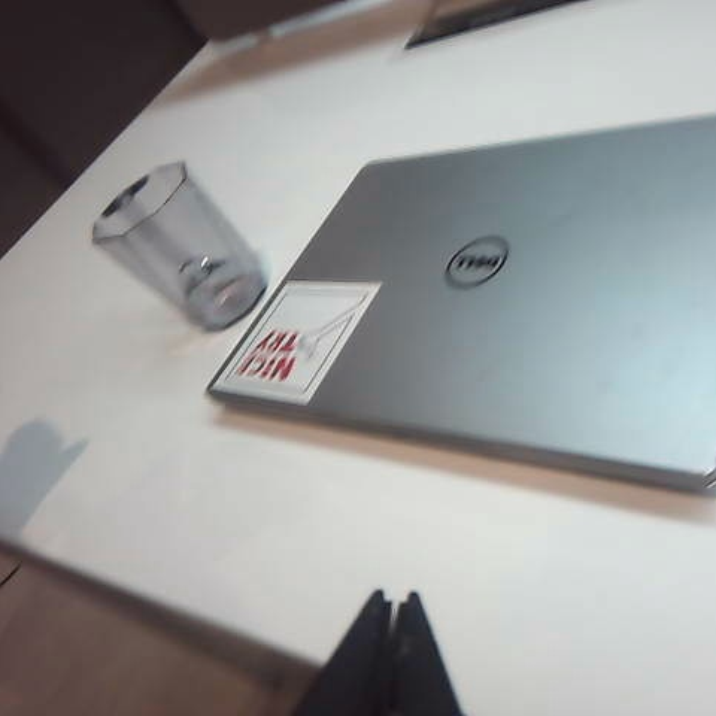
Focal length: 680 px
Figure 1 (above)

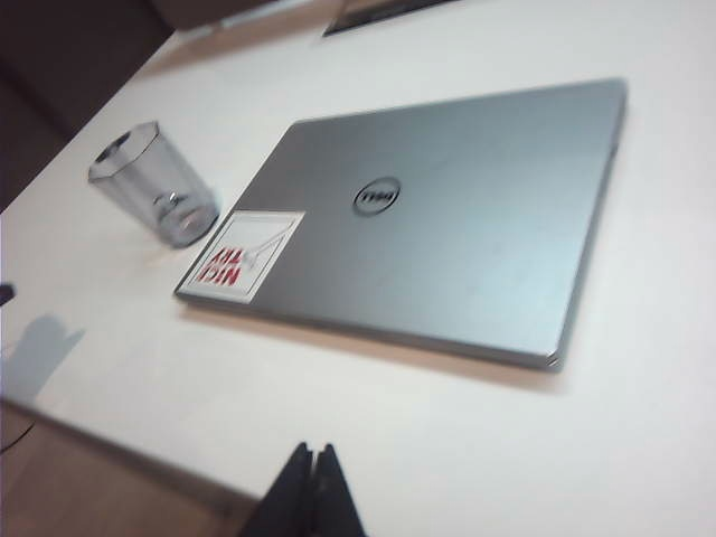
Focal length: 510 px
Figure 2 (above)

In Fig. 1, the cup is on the left.
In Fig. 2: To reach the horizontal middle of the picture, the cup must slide right.
